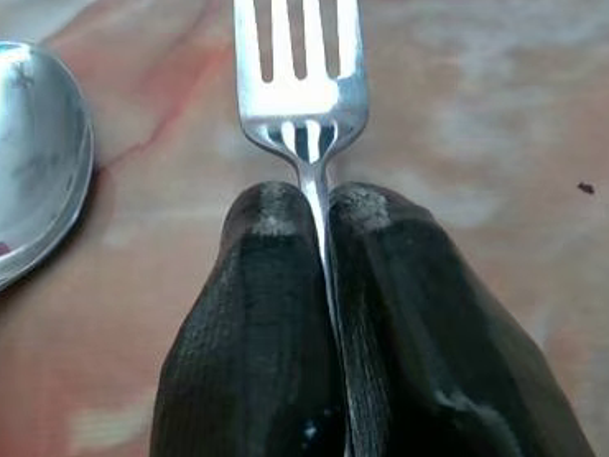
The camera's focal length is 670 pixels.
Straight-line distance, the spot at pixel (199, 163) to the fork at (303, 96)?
1.0in.
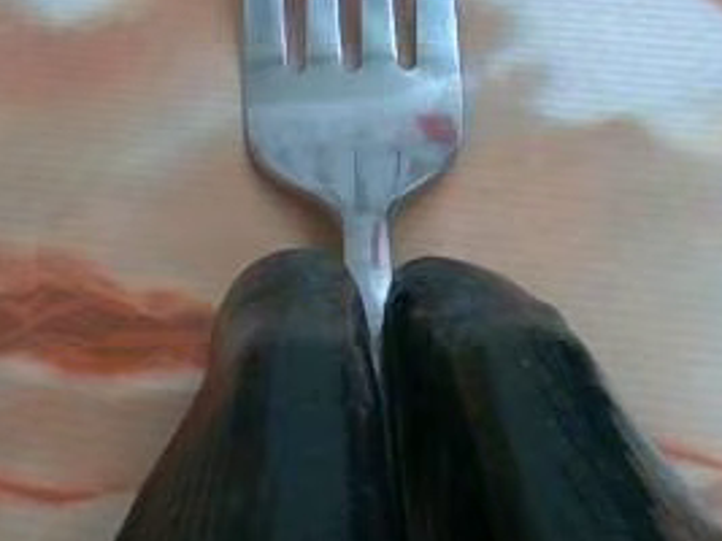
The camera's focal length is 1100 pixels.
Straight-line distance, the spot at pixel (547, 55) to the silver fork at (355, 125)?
0.9in.
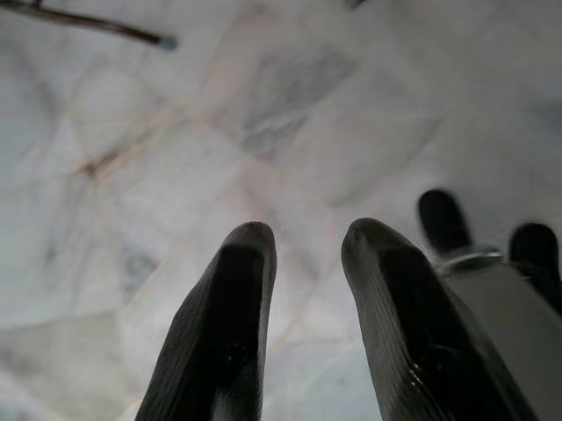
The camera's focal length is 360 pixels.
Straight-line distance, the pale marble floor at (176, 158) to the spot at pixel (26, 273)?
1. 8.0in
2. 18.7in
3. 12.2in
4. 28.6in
2.
